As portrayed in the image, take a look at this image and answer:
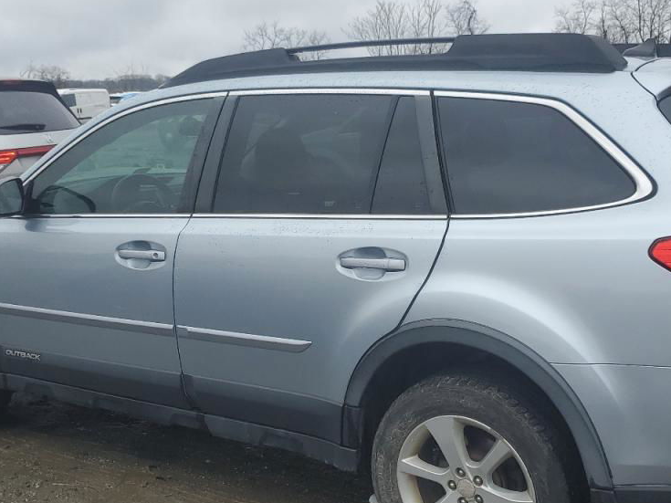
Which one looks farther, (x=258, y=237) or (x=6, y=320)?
(x=6, y=320)

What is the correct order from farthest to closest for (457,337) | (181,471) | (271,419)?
(181,471) > (271,419) > (457,337)

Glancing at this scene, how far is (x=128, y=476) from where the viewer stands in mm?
4548

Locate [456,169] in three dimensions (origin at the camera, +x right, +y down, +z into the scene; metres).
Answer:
(0.40, -0.27, 3.39)

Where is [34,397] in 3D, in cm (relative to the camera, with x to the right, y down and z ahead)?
(-166, 81, 579)

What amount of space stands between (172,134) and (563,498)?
2153 mm

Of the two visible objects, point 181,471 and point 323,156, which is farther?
point 181,471

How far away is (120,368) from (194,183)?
84 centimetres

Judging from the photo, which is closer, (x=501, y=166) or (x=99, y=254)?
(x=501, y=166)

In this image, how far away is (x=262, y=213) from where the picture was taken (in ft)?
12.6

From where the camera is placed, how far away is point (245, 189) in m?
3.92

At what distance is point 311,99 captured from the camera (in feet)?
12.7

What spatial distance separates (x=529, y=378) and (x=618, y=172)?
677 millimetres

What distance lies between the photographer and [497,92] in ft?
11.1

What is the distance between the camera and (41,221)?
15.0 ft

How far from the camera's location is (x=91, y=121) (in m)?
4.58

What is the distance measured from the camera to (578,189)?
312 cm

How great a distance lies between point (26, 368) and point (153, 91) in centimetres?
137

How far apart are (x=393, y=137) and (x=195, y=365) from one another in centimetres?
118

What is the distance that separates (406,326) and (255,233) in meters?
0.76

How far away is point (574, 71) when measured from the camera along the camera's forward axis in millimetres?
3355

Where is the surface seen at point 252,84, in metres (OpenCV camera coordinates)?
(-0.32, -0.64, 4.07)

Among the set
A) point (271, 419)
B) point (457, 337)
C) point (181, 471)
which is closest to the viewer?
point (457, 337)
